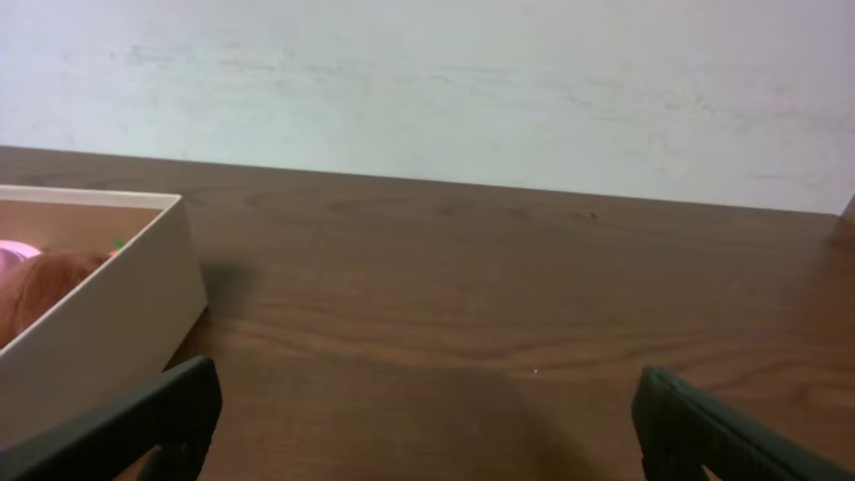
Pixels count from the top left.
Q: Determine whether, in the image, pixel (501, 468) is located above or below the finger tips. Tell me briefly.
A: Pixel (501, 468) appears below the finger tips in the image.
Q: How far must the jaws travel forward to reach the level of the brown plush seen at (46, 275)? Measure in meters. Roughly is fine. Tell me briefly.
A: Still 0.14 m.
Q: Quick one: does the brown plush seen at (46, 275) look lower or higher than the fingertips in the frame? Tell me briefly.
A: The brown plush seen at (46, 275) is higher in the frame.
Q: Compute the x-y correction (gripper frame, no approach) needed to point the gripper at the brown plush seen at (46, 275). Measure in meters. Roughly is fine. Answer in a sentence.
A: Move the gripper 0.22 m left and 0.05 m down.
